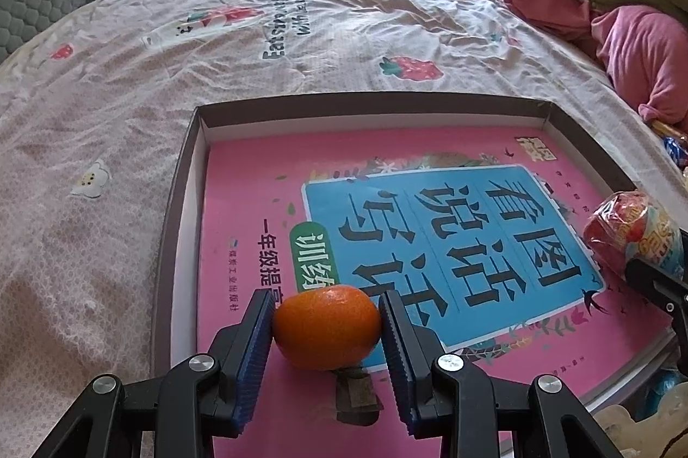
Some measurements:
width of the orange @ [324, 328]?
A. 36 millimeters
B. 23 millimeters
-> A
